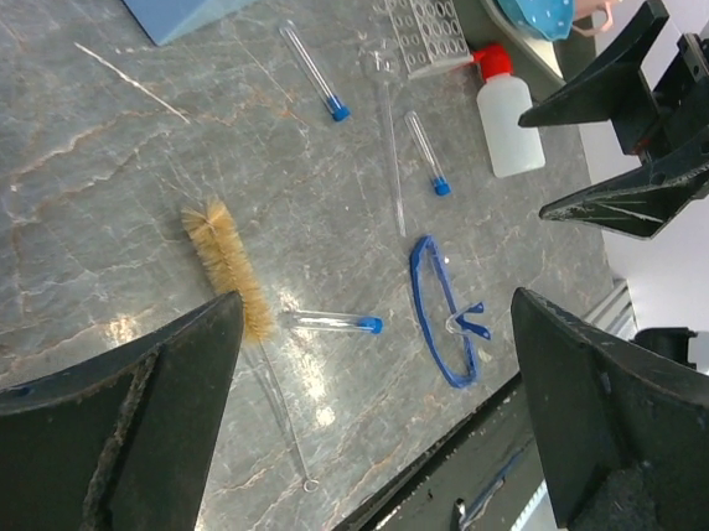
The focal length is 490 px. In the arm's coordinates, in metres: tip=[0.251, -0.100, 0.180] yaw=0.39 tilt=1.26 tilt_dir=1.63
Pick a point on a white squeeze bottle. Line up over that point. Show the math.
White squeeze bottle: at (505, 98)
Where the gripper would land: (156, 324)
Error right in the picture ≈ 0.336 m
Error up in the picture ≈ 0.259 m
Picture right, in the arm's axes = (cos(yaw), sin(yaw)) = (cos(0.39), sin(0.39)) = (0.925, 0.380)
Picture up, in the arm's axes = (-sin(yaw), cos(yaw)) = (-0.380, 0.925)
Move = error right × picture right + error up × picture up = 0.336 × (0.925, 0.380) + 0.259 × (-0.380, 0.925) = (0.212, 0.367) m
Target = tip + move = (0.251, -0.100) + (0.212, 0.367) = (0.463, 0.267) m
Length of the move = √(0.212² + 0.367²) = 0.424 m
Lined up to begin with (within 0.02 m)? 0.424 ≥ 0.02, so no
